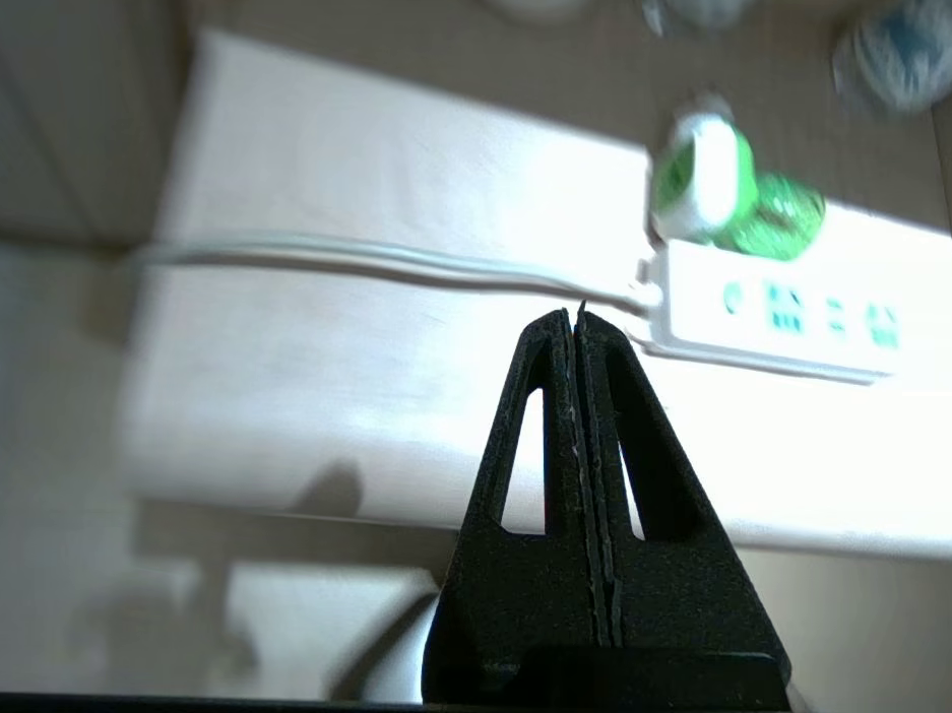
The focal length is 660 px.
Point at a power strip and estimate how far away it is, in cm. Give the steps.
Pixel: (753, 313)
Edge pixels: (769, 369), (783, 262)
Size in pixels = sqrt((783 - 769)**2 + (369 - 262)**2) = 108 px
Actual size ~ 5.7 cm
Distance = focal length * actual size / size in pixels = 660 * 5.7 / 108 = 34.8 cm
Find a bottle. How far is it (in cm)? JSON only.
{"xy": [930, 41], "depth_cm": 39.4}
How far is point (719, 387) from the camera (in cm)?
34.5
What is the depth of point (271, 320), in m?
0.28
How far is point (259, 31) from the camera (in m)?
0.33
